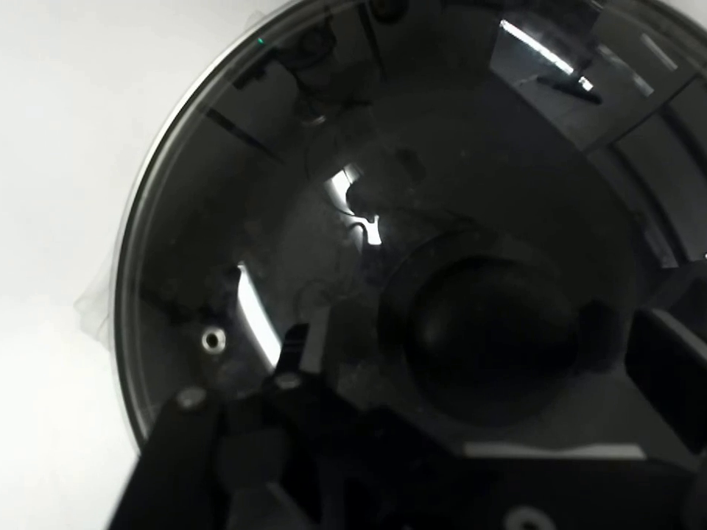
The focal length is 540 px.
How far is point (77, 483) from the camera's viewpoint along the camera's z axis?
0.328m

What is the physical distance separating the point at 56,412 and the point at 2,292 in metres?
0.077

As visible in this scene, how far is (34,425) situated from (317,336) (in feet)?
0.891

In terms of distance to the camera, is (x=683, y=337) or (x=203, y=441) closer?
(x=203, y=441)

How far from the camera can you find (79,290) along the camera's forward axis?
322 mm

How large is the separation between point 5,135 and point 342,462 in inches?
12.68

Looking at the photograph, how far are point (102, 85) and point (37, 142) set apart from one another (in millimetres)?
50

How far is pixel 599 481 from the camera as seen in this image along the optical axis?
88 millimetres

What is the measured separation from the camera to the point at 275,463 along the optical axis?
11.2 cm

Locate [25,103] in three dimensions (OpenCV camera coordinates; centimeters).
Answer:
(-18.7, -9.3, 32.0)

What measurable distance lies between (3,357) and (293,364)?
0.277m

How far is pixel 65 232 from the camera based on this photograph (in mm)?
321

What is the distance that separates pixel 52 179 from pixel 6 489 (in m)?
0.186

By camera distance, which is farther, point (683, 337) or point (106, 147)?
point (106, 147)

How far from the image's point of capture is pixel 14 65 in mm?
320

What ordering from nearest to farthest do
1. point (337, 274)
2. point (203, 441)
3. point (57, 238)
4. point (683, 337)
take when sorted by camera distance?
point (203, 441) → point (683, 337) → point (337, 274) → point (57, 238)

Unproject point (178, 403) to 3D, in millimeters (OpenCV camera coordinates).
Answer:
(-33, 27, 106)

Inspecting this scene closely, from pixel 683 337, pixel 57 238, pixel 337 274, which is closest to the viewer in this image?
pixel 683 337

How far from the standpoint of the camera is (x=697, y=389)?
12.5cm

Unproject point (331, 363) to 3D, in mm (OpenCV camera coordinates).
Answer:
(-5, 23, 129)

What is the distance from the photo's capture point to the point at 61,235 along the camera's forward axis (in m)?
0.321

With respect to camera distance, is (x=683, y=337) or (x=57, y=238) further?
(x=57, y=238)

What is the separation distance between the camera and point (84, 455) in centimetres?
32.7
